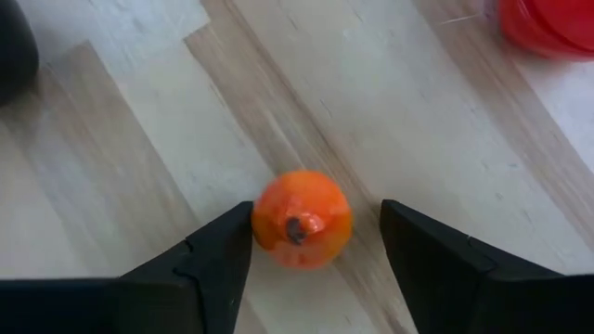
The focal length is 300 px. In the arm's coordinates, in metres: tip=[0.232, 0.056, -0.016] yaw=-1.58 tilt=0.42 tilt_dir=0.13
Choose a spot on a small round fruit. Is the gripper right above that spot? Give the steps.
Small round fruit: at (302, 220)
Spot straight below the gripper: (323, 216)
Offset right in the image ~ -0.007 m
Offset up in the image ~ 0.003 m
Image right, in the arm's axes = (cos(yaw), sin(yaw)) = (cos(-1.58), sin(-1.58)) = (-0.009, -1.000)
Image up, in the arm's axes = (-sin(yaw), cos(yaw)) = (1.000, -0.009)
Move = offset right * image right + offset up * image up = -0.007 * (-0.009, -1.000) + 0.003 * (1.000, -0.009) = (0.003, 0.007) m
New position = tip + move = (0.232, 0.056) + (0.003, 0.007) = (0.235, 0.063) m
Length of the move = sqrt(0.003**2 + 0.007**2) = 0.008 m
Lined up (within 0.02 m)? 0.008 < 0.02, so yes
